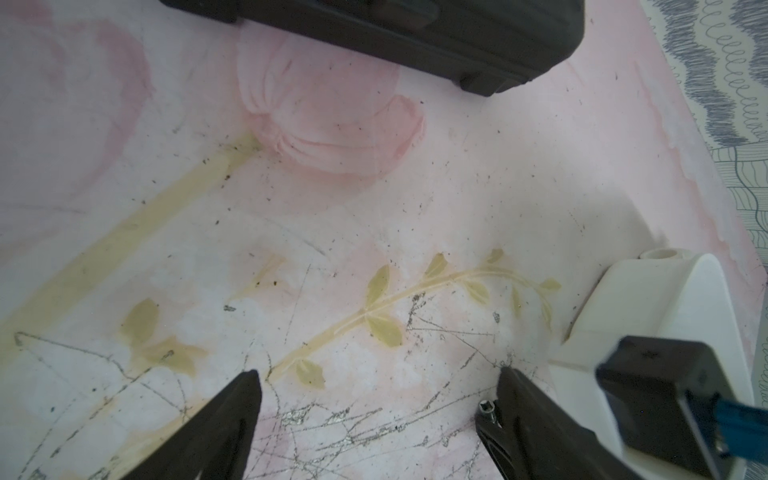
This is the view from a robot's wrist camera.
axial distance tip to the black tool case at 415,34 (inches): 4
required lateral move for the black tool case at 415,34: right
